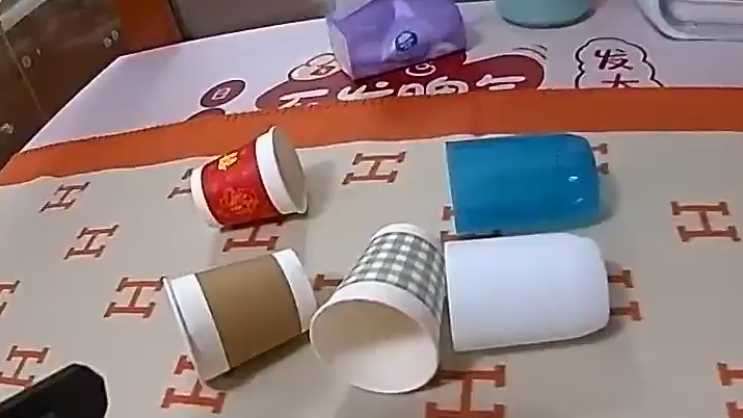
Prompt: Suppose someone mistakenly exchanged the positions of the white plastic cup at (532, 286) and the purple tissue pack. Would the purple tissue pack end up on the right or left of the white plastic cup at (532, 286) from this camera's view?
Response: Right.

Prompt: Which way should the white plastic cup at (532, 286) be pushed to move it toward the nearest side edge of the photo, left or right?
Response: Right.

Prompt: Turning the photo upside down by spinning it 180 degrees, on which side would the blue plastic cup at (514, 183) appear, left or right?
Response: Left.

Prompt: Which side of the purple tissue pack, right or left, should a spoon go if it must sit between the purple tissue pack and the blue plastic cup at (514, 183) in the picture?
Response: Right.

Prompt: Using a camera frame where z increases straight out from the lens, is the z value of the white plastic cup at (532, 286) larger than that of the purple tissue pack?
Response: No.

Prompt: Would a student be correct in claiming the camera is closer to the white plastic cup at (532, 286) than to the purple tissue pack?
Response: Yes.

